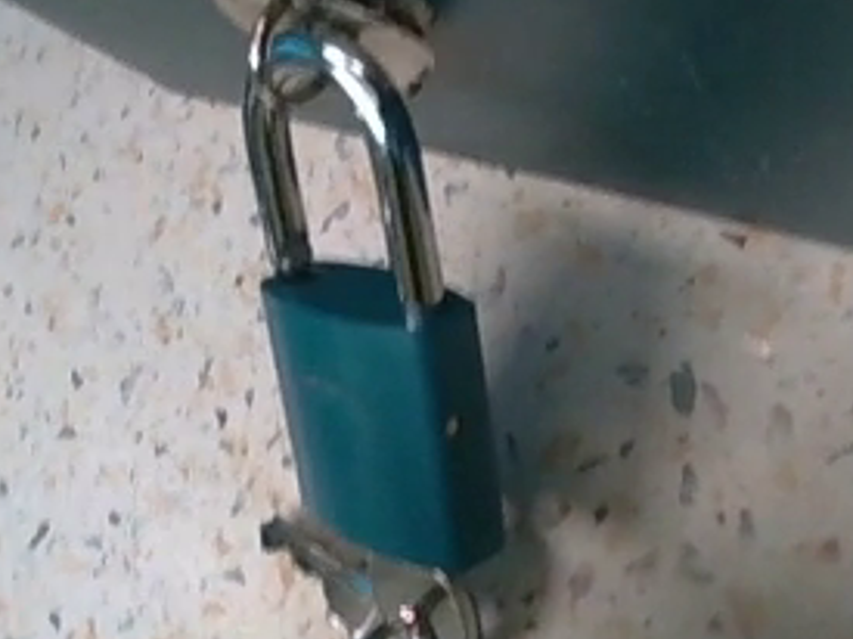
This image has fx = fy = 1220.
**At what distance from the camera does the padlock appear? Give it in metres.**
0.103 meters

**If you measured the padlock with a tape, what would you get along its longest side? Give it in metres.**
0.049 meters

